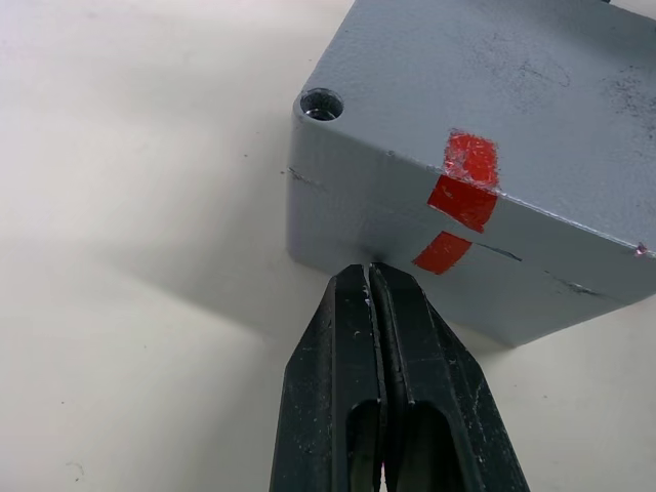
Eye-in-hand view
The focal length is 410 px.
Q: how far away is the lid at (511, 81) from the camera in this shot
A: It's 8.0 centimeters away.
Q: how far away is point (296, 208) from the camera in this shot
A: It's 9.0 centimeters away.
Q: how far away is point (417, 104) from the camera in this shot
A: It's 7.3 centimeters away.
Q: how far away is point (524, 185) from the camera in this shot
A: It's 6.7 centimeters away.
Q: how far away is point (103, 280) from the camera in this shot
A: It's 10.6 centimeters away.
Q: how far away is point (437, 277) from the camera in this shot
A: It's 9.2 centimeters away.
